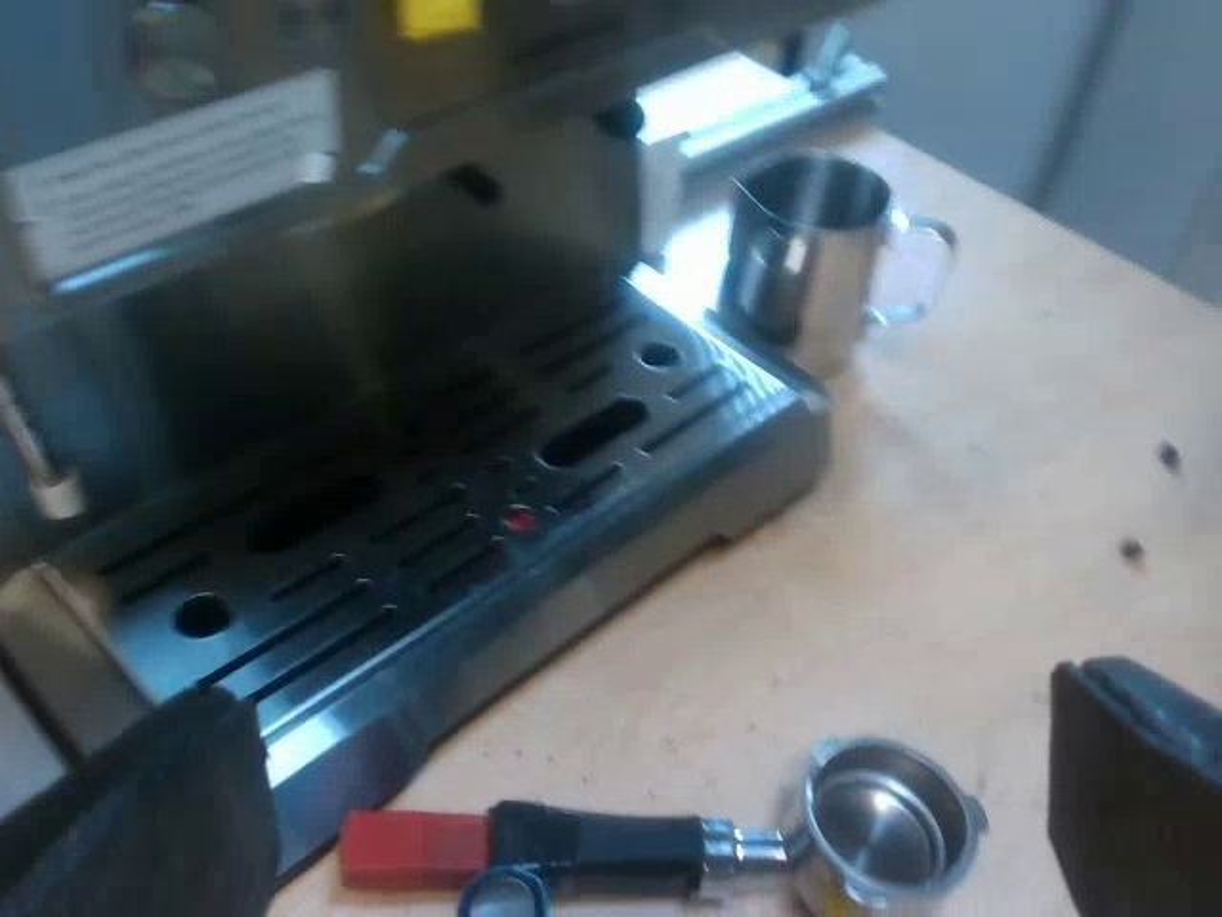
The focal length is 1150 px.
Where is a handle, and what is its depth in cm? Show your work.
Position in the image: (587, 851)
Edges: (489, 844), (704, 862)
Apparent span = sqrt((704 - 489)^2 + (862 - 844)^2) = 216 px
Real span: about 7.1 cm
Distance from the camera = focal length * real span / apparent span = 1150 * 7.1 / 216 = 37.8 cm
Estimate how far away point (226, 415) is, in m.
0.436
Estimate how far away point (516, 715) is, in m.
0.444
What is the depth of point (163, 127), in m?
0.236
